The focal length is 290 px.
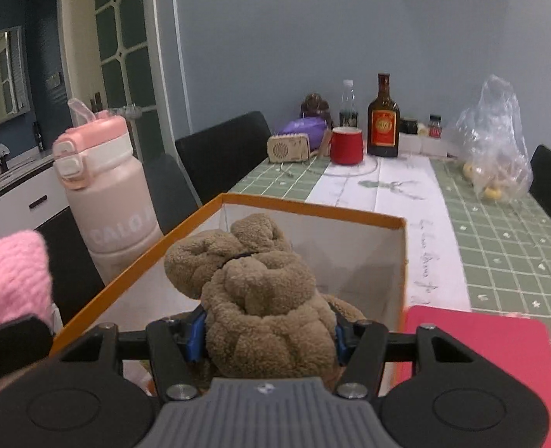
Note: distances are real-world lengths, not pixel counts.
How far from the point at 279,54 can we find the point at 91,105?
1.263 m

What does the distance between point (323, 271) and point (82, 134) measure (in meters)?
0.283

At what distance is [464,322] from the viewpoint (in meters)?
0.148

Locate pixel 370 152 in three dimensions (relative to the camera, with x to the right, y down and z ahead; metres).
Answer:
(0.278, -0.211, 0.807)

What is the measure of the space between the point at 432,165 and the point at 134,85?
143.5cm

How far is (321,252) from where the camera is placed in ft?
1.055

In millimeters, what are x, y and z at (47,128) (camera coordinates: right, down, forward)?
(-1584, -698, 1488)

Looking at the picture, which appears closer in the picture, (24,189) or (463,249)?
(463,249)

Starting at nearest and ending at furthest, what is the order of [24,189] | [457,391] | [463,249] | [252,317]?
[457,391] → [252,317] → [463,249] → [24,189]

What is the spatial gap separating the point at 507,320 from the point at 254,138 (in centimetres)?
80.8

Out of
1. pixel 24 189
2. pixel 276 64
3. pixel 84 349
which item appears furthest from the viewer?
pixel 24 189

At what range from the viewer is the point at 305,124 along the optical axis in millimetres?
791

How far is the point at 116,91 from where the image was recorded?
4.459 ft

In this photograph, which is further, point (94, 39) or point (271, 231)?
point (94, 39)

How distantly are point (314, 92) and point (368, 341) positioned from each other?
98.0 centimetres

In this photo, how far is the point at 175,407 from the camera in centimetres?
4.7

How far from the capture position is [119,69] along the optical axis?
127.4cm

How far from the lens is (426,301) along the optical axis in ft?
1.034

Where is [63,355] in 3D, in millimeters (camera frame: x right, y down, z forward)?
(-62, 38, 62)

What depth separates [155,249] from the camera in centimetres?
24.2

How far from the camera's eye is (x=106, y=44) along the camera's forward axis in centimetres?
121.3

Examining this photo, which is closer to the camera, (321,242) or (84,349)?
(84,349)

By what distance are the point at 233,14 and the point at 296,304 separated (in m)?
1.122
